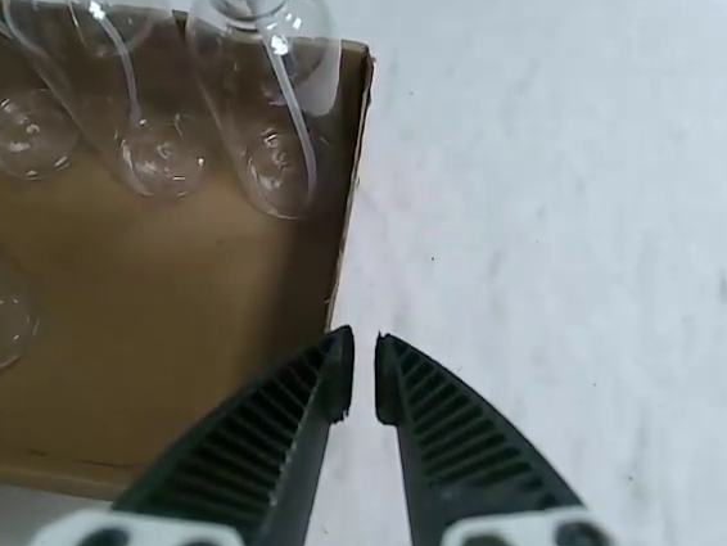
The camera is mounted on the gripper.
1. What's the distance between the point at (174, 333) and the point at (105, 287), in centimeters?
Approximately 3.2 cm.
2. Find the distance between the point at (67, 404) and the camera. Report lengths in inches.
Approximately 8.2 in.
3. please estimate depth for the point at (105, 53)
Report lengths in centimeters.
Approximately 16.6 cm.
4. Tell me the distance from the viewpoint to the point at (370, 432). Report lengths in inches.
Approximately 8.2 in.
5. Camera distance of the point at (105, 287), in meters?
Approximately 0.222 m.
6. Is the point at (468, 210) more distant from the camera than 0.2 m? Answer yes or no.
Yes.
